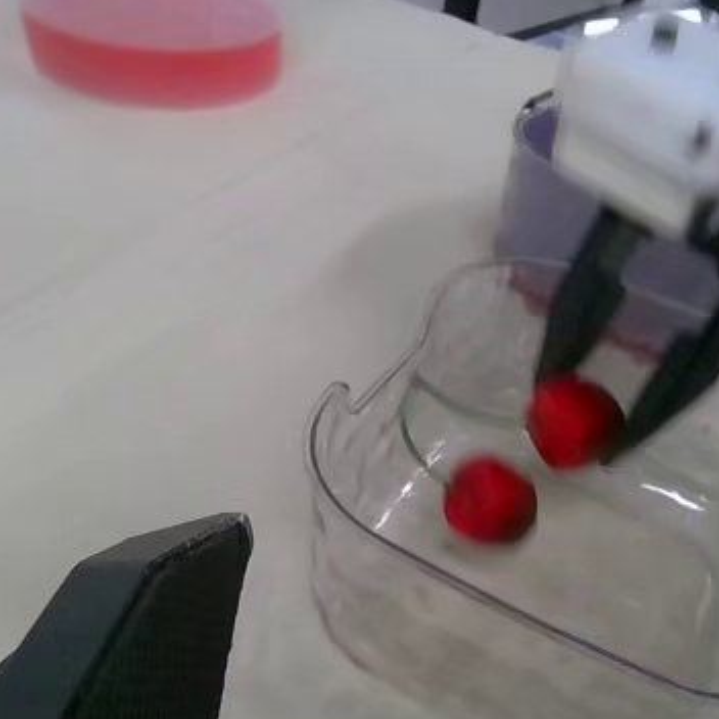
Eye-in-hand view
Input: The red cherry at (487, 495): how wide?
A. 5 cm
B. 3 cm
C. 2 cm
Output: B. 3 cm
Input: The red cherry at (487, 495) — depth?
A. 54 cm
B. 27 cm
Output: B. 27 cm
